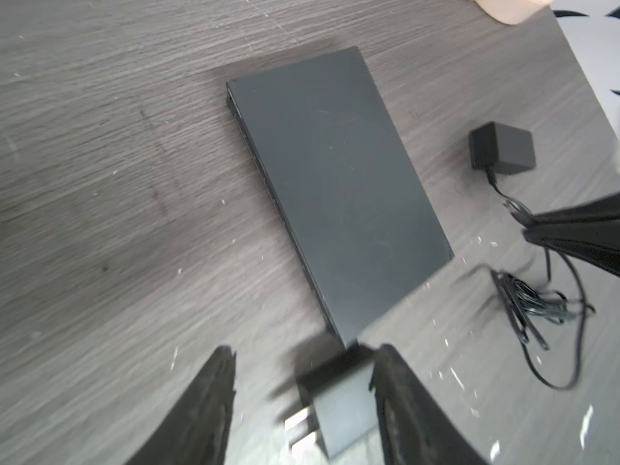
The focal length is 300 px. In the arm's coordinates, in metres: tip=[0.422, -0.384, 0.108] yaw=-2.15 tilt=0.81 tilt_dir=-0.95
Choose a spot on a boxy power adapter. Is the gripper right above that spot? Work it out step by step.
Boxy power adapter: at (336, 404)
Where the gripper would land: (245, 328)
Offset right in the image ≈ 0.045 m
Offset up in the image ≈ -0.035 m
Image right, in the arm's axes = (cos(yaw), sin(yaw)) = (cos(-2.15), sin(-2.15)) = (-0.547, -0.837)
Image up, in the arm's axes = (-sin(yaw), cos(yaw)) = (0.837, -0.547)
Move = offset right × image right + offset up × image up = 0.045 × (-0.547, -0.837) + (-0.035) × (0.837, -0.547) = (-0.054, -0.019) m
Target = tip + move = (0.422, -0.384) + (-0.054, -0.019) = (0.368, -0.403) m
Distance to move = √((-0.054)² + (-0.019)²) = 0.057 m
Lined up (within 0.02 m)? 0.057 ≥ 0.02, so no
